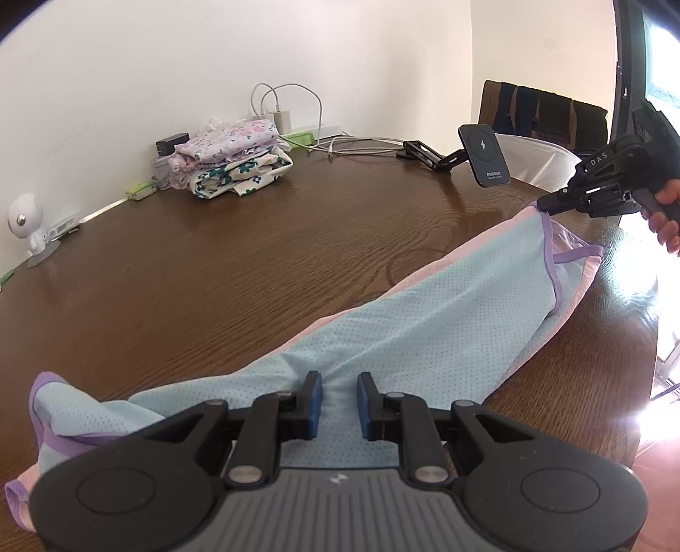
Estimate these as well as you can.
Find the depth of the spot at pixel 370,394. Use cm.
11.7 cm.
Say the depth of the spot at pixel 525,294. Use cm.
20.1 cm.
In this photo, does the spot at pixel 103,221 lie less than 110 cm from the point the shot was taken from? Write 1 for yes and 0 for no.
1
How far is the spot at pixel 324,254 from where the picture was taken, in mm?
278 mm.
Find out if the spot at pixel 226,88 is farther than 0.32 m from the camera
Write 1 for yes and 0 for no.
1
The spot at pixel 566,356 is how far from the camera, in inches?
6.8 in.
